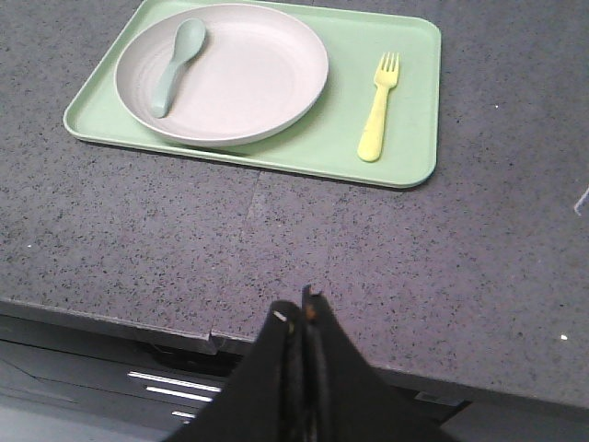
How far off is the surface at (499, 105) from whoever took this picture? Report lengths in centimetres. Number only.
48.4
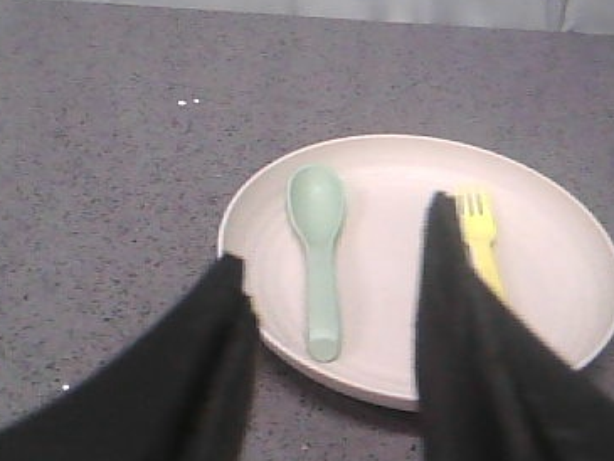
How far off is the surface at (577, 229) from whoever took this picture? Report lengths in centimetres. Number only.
48.8
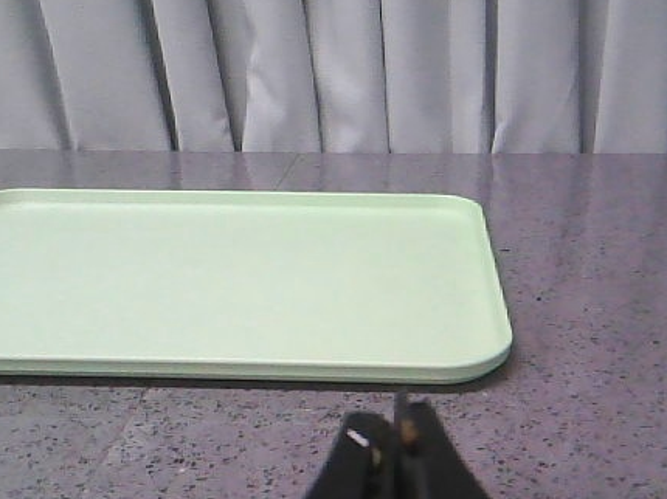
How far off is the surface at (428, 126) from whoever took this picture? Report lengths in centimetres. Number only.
75.9
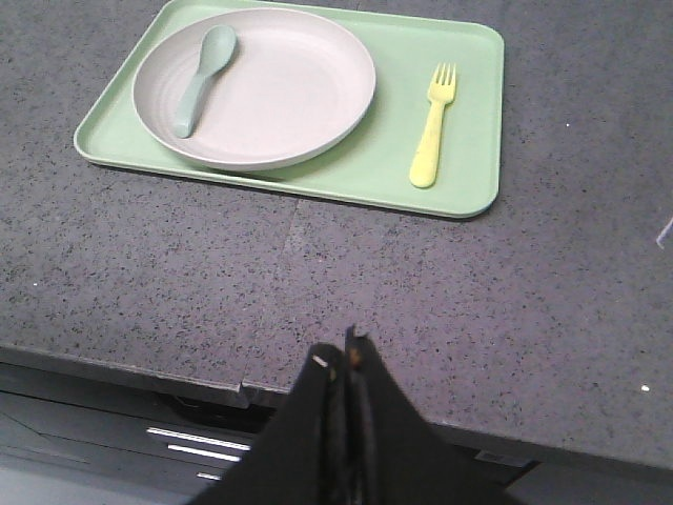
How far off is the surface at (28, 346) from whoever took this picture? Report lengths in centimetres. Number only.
36.7
